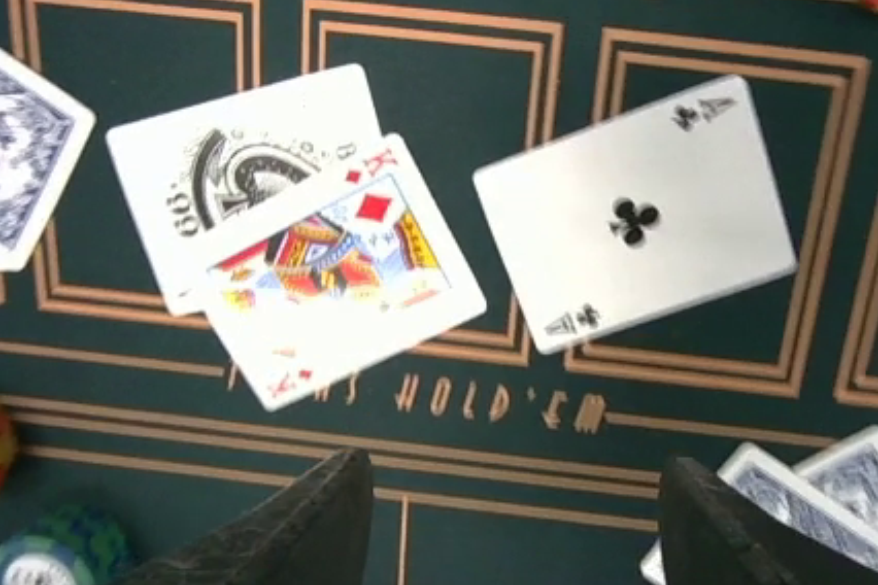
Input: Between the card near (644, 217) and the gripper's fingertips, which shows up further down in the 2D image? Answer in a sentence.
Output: The gripper's fingertips are further down in the 2D image.
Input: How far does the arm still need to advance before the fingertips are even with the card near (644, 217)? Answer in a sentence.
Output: In the gripper's forward direction, the gap from the tips to the card near (644, 217) measures 4.8 inches.
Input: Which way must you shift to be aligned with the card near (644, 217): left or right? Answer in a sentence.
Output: Aligning the TCP with the card near (644, 217) requires a shift to the right.
